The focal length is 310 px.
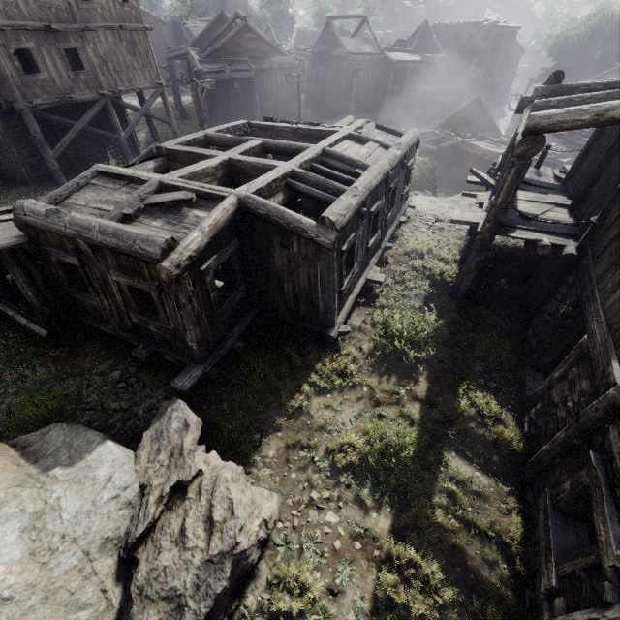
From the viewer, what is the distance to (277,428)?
6.70 m

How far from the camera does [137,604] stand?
13.4 feet

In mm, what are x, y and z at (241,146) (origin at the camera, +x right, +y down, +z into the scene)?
(-2198, -5253, 9977)

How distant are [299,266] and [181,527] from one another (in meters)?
5.31

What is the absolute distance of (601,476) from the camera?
4059 millimetres

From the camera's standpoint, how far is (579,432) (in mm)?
4719

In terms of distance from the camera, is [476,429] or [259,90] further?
[259,90]

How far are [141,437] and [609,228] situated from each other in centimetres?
1077

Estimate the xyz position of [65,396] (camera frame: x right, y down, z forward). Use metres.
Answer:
(-5.75, 2.04, 7.28)

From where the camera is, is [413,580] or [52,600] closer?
[52,600]

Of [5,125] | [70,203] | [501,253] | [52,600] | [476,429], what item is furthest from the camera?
[5,125]

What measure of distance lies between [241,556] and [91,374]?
6.05m

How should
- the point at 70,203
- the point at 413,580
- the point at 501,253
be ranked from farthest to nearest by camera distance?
the point at 501,253 > the point at 70,203 > the point at 413,580

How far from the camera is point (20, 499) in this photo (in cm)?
441

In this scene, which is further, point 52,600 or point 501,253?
point 501,253

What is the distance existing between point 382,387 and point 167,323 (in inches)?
204

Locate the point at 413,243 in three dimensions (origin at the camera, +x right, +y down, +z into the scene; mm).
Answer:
(4004, -2575, 12031)

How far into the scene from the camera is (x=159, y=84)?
2062 cm

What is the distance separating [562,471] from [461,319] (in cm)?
490

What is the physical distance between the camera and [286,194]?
27.5 ft

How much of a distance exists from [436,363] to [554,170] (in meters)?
10.7

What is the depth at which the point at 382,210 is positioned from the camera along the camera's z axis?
403 inches

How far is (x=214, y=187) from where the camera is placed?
716cm
